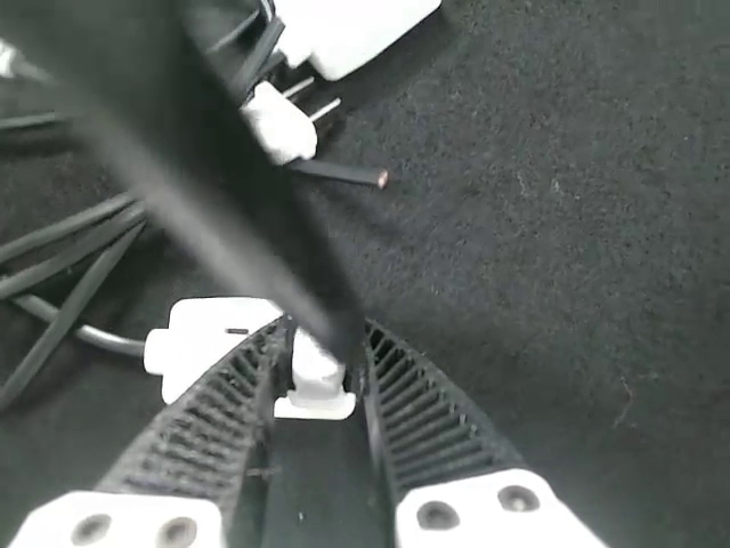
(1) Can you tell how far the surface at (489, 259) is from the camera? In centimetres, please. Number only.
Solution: 15.3
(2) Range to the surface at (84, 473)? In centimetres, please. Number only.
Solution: 14.3
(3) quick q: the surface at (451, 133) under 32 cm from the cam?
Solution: yes
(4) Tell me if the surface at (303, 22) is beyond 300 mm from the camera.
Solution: no
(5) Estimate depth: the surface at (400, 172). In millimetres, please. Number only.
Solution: 159
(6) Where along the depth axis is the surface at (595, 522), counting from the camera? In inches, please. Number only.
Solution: 5.5
